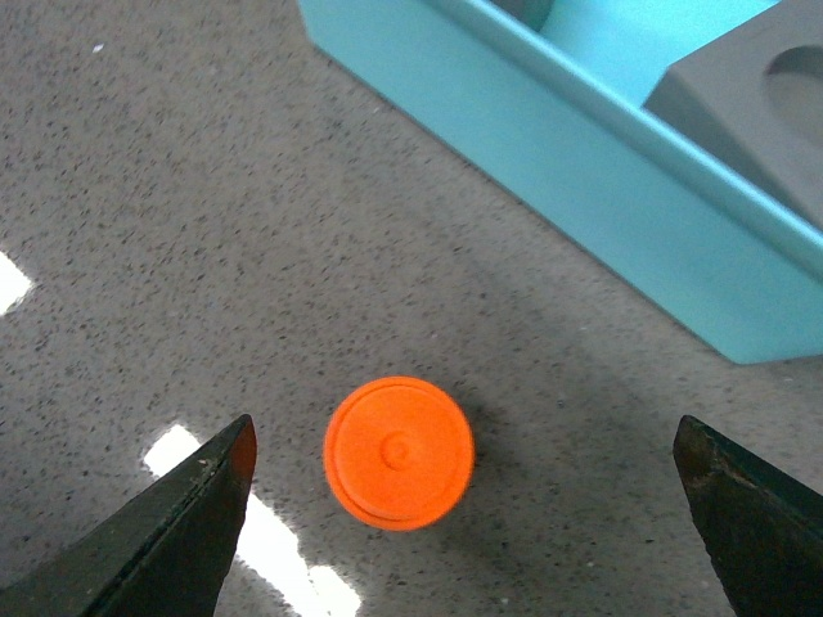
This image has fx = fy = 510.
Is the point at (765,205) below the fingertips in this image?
no
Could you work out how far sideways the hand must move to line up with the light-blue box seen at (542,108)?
1.7 inches right
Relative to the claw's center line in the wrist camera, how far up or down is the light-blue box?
1.6 inches up
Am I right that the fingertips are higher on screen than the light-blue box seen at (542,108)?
no
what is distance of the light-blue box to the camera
7.8 inches
